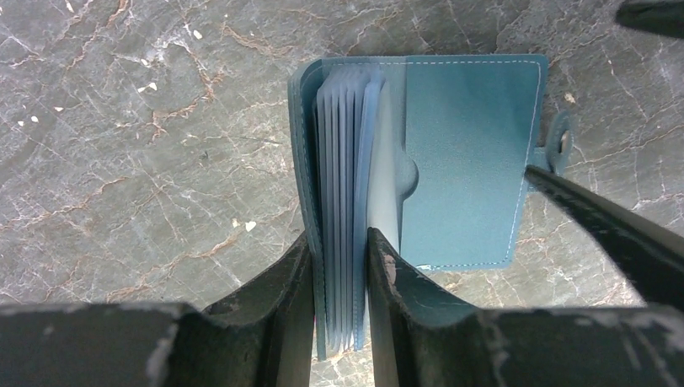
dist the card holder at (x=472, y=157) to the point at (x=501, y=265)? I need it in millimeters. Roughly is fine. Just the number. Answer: 65
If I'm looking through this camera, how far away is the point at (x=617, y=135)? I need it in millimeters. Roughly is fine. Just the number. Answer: 165
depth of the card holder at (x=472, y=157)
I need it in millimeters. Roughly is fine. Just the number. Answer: 166
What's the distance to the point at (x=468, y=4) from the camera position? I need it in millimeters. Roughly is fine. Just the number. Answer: 147
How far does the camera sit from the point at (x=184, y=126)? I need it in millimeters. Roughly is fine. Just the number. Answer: 170
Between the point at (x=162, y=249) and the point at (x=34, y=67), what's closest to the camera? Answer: point at (x=34, y=67)
